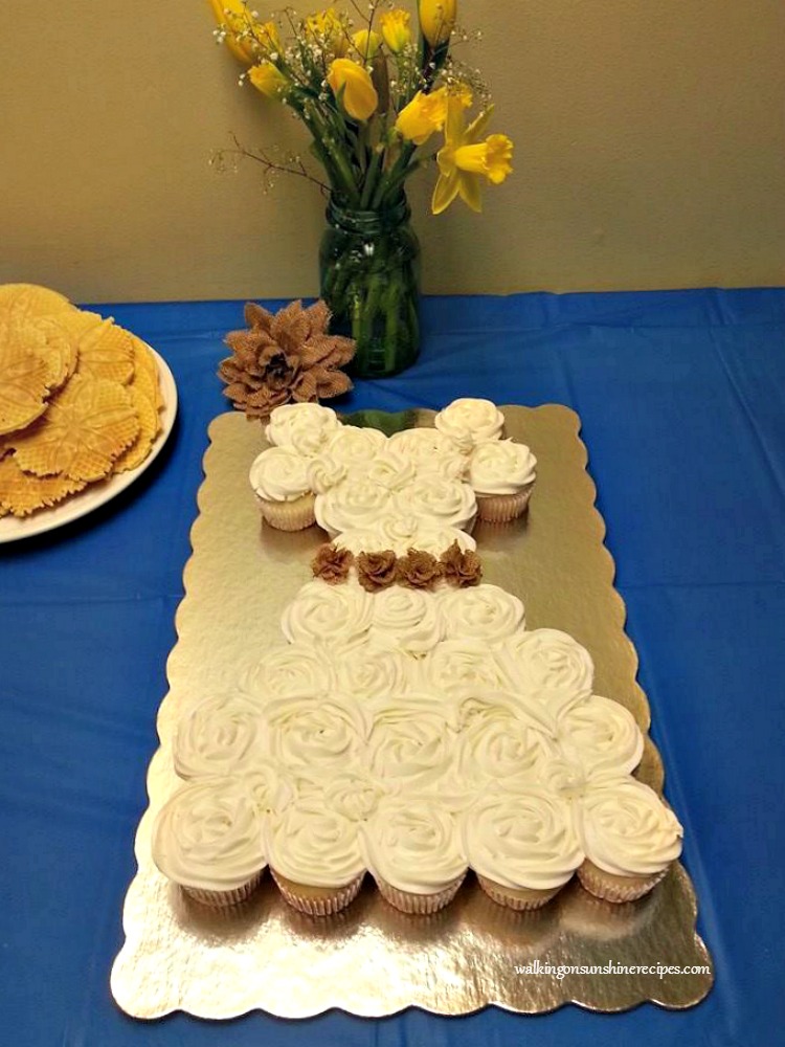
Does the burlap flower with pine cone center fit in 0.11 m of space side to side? No
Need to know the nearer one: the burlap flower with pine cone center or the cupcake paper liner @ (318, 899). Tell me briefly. The cupcake paper liner.
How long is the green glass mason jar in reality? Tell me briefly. My estimate is 0.17 m.
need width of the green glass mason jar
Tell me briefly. It measures about 0.10 m.
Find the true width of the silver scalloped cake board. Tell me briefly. It measures about 0.46 m.
